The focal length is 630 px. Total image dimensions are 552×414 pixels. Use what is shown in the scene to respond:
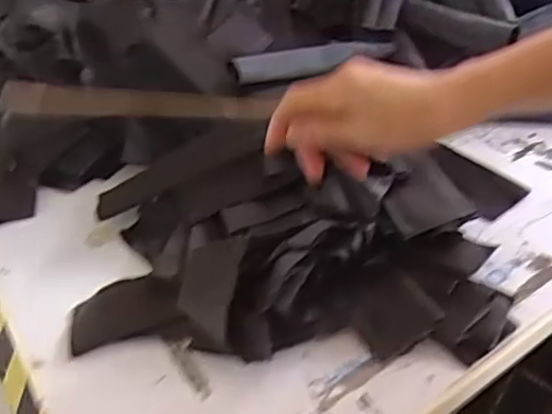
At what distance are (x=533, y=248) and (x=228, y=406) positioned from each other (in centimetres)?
25.2

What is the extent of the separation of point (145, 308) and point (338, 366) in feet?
0.49

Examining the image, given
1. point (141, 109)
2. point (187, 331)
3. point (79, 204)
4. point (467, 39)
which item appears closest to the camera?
point (141, 109)

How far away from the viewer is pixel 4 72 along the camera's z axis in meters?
0.65

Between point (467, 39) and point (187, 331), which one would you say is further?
point (467, 39)

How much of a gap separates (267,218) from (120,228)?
0.442 ft

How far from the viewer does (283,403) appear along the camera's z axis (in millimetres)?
397

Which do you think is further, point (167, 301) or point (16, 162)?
point (16, 162)

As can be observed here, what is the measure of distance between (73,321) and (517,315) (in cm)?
32.0

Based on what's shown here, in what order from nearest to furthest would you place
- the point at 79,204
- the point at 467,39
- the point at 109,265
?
1. the point at 109,265
2. the point at 79,204
3. the point at 467,39

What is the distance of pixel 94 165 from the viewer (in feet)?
2.01

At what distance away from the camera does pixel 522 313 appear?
42.1cm

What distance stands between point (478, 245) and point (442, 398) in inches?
5.25

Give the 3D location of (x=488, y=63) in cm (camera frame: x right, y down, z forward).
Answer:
(14.9, -10.1, 42.7)

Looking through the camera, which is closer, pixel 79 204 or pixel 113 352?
pixel 113 352

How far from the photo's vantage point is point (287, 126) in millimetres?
448

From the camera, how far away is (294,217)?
18.96 inches

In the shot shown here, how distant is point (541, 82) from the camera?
427 millimetres

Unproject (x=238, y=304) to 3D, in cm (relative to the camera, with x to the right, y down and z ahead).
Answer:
(-2.4, 6.4, 41.8)

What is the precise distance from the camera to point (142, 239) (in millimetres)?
529

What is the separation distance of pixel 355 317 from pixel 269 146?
138 millimetres

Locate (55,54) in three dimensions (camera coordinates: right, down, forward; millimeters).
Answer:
(-217, -151, 629)

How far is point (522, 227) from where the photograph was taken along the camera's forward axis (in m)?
0.49
